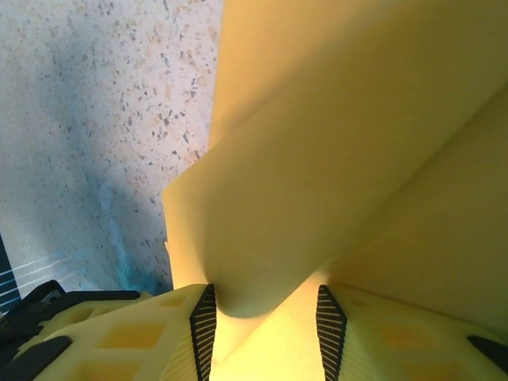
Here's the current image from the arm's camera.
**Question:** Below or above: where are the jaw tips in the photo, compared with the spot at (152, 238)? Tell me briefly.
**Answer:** The jaw tips appear below the spot at (152, 238) in the photo.

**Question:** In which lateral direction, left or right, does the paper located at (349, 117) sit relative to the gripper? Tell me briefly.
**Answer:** The paper located at (349, 117)? right.

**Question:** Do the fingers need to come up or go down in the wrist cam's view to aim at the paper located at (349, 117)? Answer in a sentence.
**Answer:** Shift up, then it points at the paper located at (349, 117).

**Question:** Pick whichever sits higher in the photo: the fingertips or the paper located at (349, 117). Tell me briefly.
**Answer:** In the photo, the paper located at (349, 117) appears higher than the fingertips.

